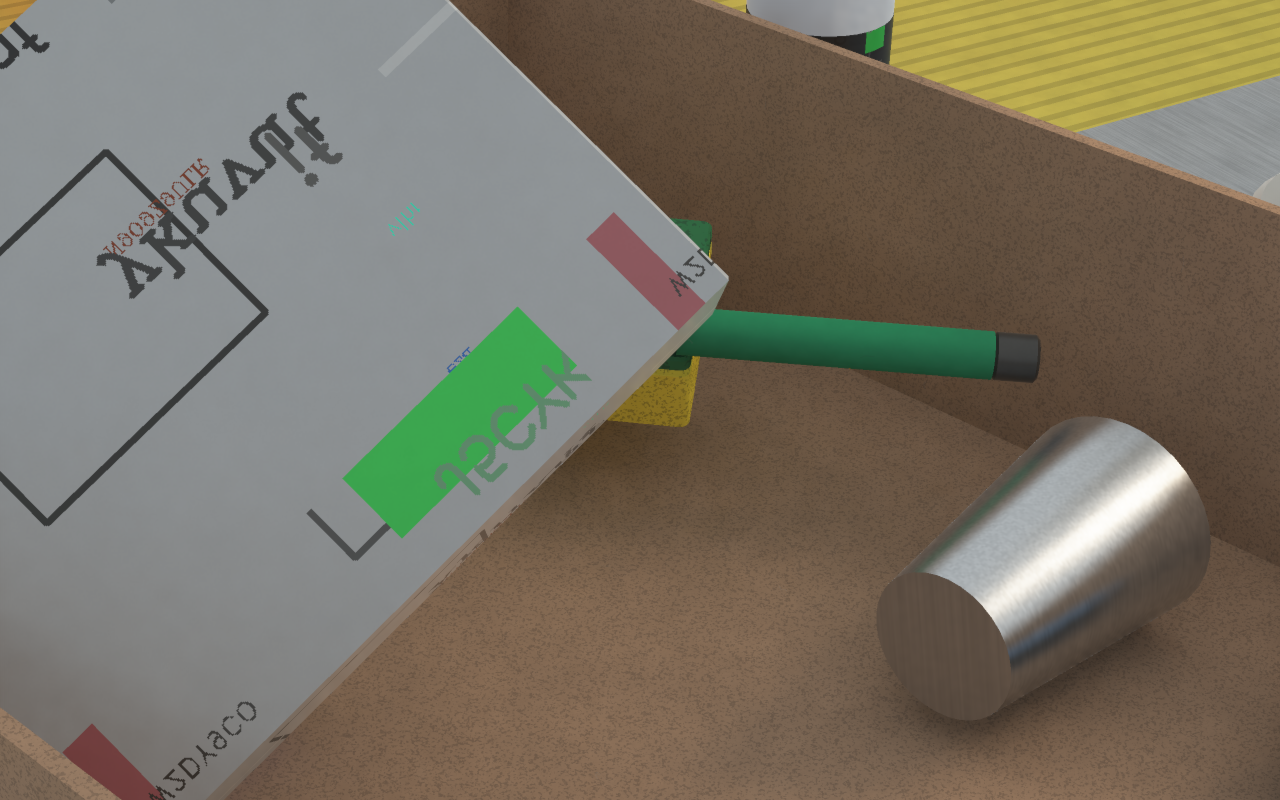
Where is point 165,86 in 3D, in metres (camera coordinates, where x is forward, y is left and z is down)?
(0.570, 0.117, -0.078)

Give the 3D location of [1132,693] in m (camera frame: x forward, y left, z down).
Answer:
(0.674, -0.144, 0.086)

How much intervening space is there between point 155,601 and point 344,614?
46mm

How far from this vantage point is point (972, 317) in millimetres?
777

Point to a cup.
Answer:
(1045, 569)

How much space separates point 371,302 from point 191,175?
0.179 ft

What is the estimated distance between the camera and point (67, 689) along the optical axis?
0.55 metres

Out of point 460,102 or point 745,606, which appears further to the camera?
point 745,606

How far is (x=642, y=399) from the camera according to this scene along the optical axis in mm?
734

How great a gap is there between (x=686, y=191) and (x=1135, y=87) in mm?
2495

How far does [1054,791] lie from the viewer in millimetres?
637

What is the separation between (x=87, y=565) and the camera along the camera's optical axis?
556 mm

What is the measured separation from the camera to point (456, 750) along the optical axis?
2.115 ft

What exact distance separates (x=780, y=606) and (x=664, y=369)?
0.08 m

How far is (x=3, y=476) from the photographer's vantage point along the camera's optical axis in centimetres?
55.7

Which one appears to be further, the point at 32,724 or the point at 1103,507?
the point at 1103,507

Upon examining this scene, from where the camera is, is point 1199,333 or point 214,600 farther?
point 1199,333

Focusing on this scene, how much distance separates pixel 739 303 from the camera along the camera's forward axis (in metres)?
0.85
